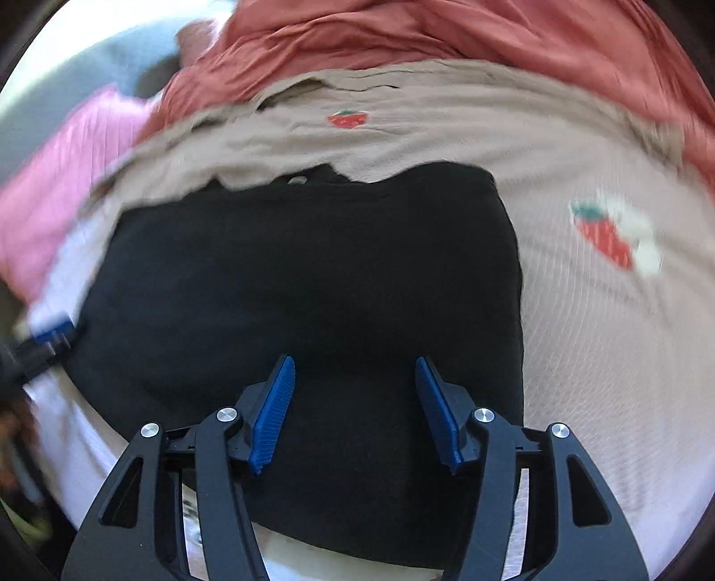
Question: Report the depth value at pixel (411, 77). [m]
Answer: Roughly 0.313 metres.

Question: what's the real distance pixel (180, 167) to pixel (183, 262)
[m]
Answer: Roughly 0.276 metres.

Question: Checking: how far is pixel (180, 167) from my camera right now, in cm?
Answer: Roughly 33.1 centimetres.

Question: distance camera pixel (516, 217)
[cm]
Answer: Roughly 16.5 centimetres.

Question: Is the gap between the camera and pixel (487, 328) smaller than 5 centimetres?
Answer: No.

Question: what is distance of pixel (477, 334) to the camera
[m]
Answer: Roughly 0.114 metres.

